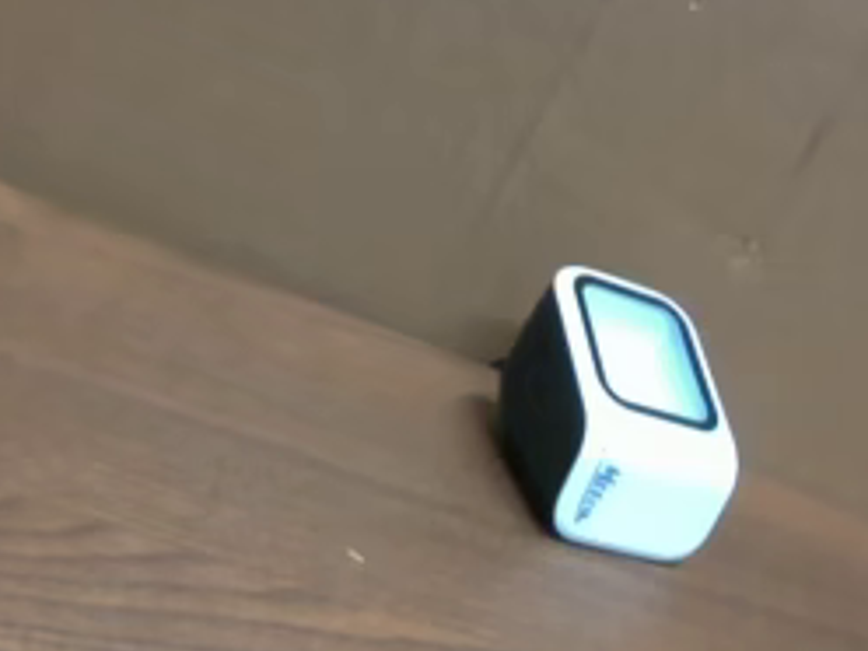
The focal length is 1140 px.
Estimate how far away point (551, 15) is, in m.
0.571
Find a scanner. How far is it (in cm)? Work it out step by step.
Position in the image: (631, 414)
Endpoints: (502, 380), (737, 458)
Apparent size = sqrt((737 - 502)^2 + (458 - 380)^2) = 248 px
Real size: about 11.9 cm
Depth = focal length * real size / apparent size = 1140 * 11.9 / 248 = 54.7 cm
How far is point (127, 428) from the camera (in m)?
0.456
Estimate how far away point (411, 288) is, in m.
0.646
